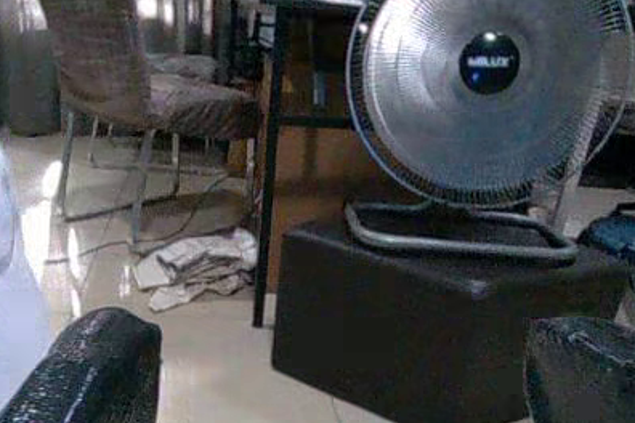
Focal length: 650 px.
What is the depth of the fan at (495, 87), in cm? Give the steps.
True size ≈ 43.5 cm
Endpoints: (347, 77), (625, 97)
Size in pixels = √((625 - 347)² + (97 - 77)²) = 279 px
Distance from the camera = focal length · true size / size in pixels = 650 · 43.5 / 279 = 101.3 cm
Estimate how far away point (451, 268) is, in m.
1.01
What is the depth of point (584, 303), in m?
1.09
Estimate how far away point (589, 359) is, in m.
0.08
